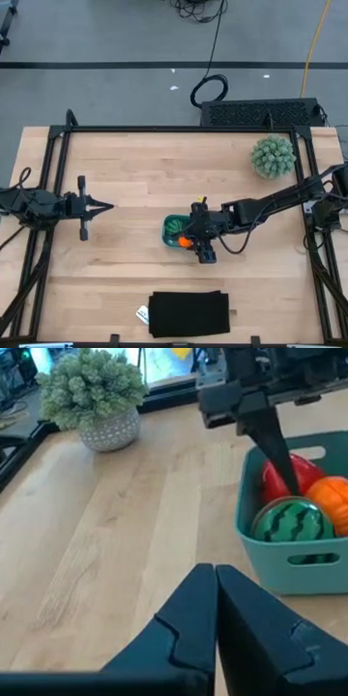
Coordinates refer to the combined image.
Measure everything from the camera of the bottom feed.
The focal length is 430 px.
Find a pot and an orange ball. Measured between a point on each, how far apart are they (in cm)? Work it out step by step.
Pot: at (110, 432), depth: about 59.4 cm
Orange ball: at (343, 505), depth: about 32.0 cm
Offset in the image plane: about 24.2 cm
Depth offset = 59.4 - 32.0 = 27.4 cm
Distance = sqrt(offset in the image plane^2 + depth offset^2) = sqrt(24.2^2 + 27.4^2) = 36.6 cm
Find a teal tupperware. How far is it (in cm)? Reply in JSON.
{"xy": [313, 568], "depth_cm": 29.3}
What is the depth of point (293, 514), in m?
0.300
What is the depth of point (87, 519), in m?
0.486
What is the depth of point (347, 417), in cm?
52.9
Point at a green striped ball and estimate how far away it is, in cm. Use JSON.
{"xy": [287, 522], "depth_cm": 29.7}
